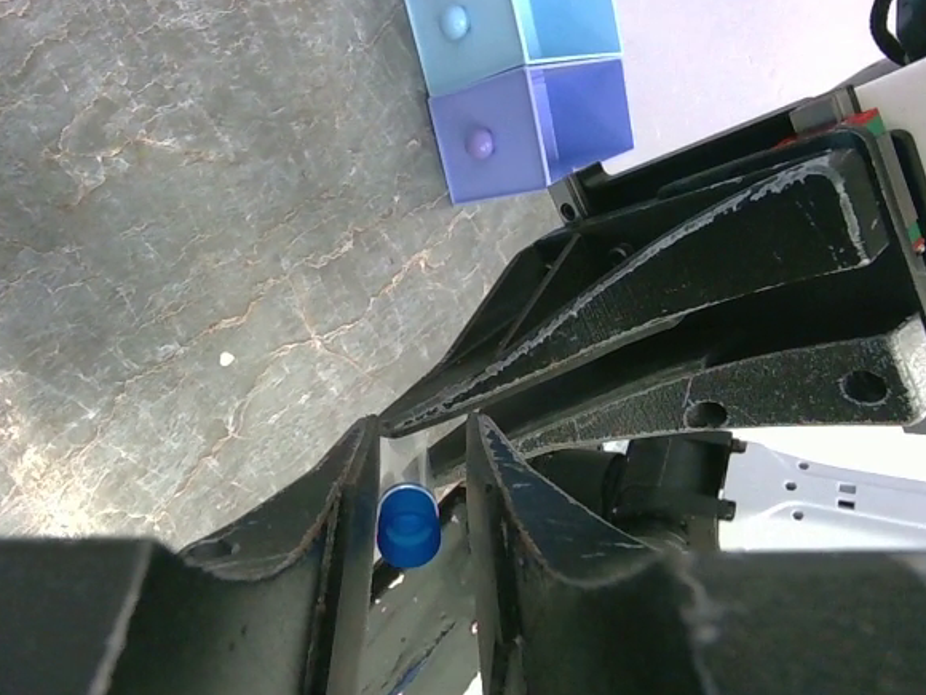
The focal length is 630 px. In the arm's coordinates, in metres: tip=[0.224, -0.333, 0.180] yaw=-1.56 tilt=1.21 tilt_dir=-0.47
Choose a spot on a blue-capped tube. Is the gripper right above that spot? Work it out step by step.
Blue-capped tube: at (406, 528)
Spot straight below the gripper: (112, 425)
Gap right in the picture ≈ -0.020 m (measured parallel to the ground, though from here the point appears right of the landing spot)
Gap up in the picture ≈ -0.019 m
Picture right, in the arm's axes = (cos(yaw), sin(yaw)) = (cos(-1.56), sin(-1.56)) = (0.011, -1.000)
Picture up, in the arm's axes = (-sin(yaw), cos(yaw)) = (1.000, 0.011)
Move = gap right × picture right + gap up × picture up = -0.020 × (0.011, -1.000) + (-0.019) × (1.000, 0.011) = (-0.019, 0.020) m
Target = tip + move = (0.224, -0.333) + (-0.019, 0.020) = (0.205, -0.313) m
Length of the move = √((-0.019)² + 0.020²) = 0.028 m
Lined up (within 0.02 m)? 0.028 ≥ 0.02, so no
